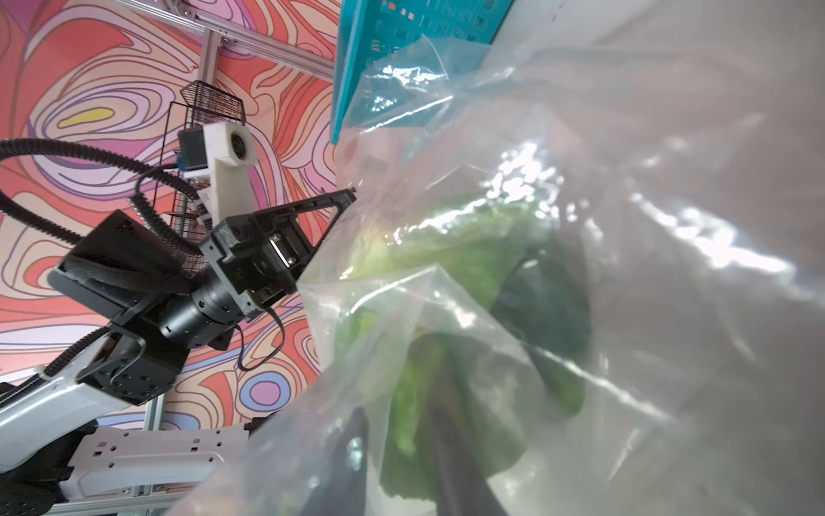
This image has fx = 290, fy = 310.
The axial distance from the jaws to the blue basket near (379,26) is one hundred sixty-five millimetres.
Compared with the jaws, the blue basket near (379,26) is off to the left.
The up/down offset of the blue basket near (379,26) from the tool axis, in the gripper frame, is one hundred twenty-nine millimetres up.
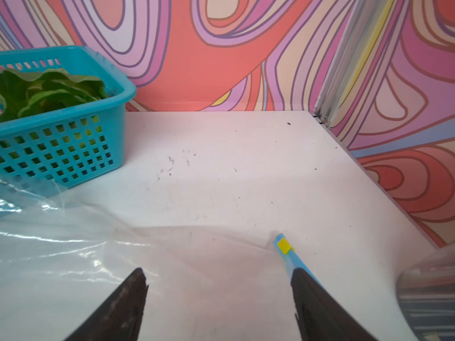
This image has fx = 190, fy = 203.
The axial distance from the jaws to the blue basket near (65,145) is one hundred thirty-two millimetres.
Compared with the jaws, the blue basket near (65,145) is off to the left.
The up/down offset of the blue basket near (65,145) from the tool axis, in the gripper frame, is eighteen millimetres up.
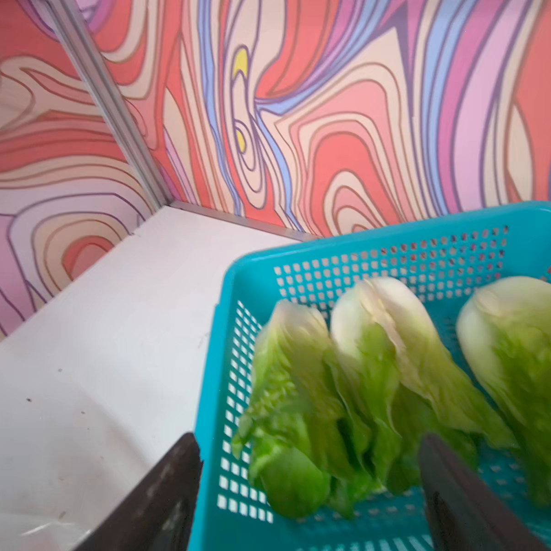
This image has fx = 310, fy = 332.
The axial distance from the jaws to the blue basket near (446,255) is two hundred fifty-three millimetres.
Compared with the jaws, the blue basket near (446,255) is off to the right.
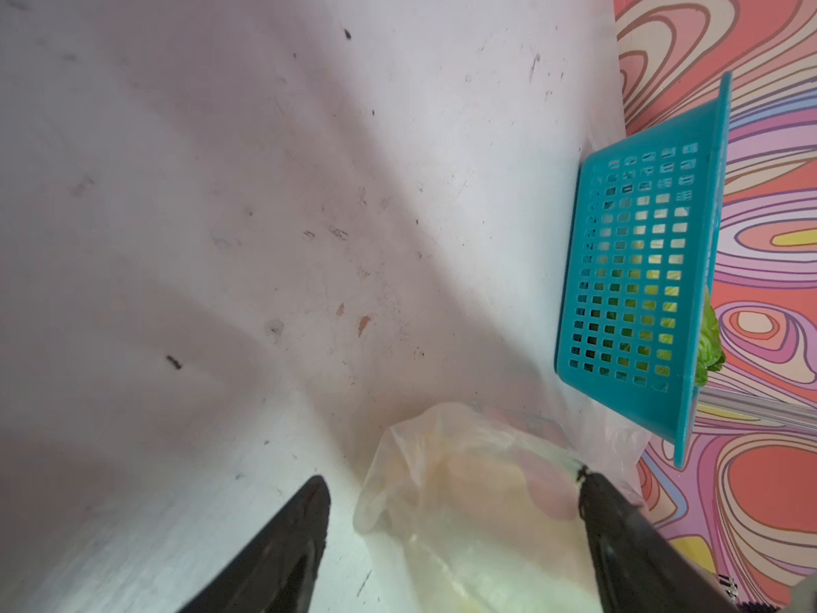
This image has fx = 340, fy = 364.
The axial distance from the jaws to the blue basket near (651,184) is two hundred six millimetres.
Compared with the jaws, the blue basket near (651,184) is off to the right.
